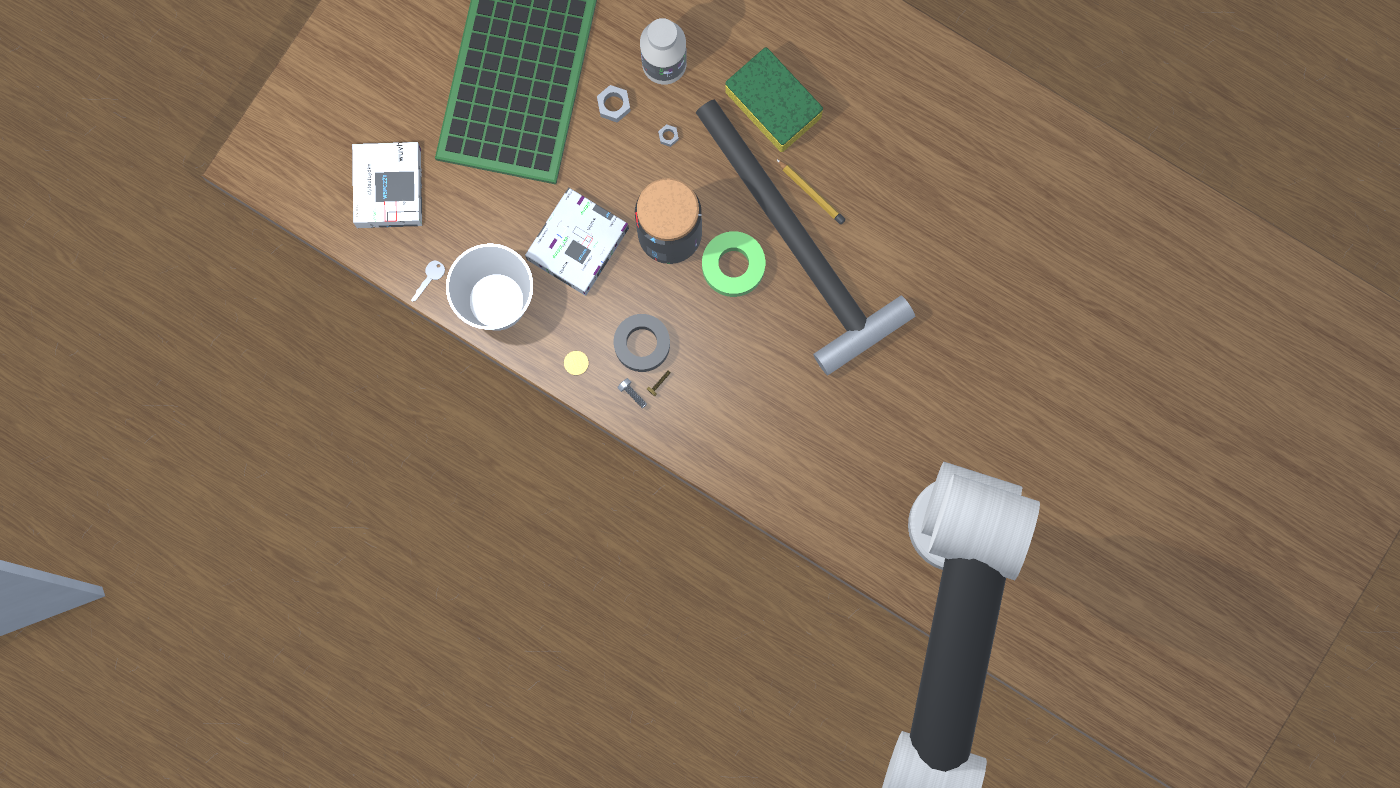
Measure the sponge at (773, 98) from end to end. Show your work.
True span ≈ 9.5 cm
Edges: (743, 66), (804, 132)
Apparent span = √((804 − 743)² + (132 − 66)²) = 90 px
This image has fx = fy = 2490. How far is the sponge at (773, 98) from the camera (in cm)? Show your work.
Depth = focal length × true span ÷ apparent span = 2490 × 9.5 ÷ 90 = 262.8 cm
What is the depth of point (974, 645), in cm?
216.9
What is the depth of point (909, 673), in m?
3.419
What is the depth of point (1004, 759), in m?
3.402
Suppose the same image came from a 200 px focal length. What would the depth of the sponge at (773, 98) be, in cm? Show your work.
Depth = focal length × true span ÷ apparent span = 200 × 9.5 ÷ 90 = 21.1 cm
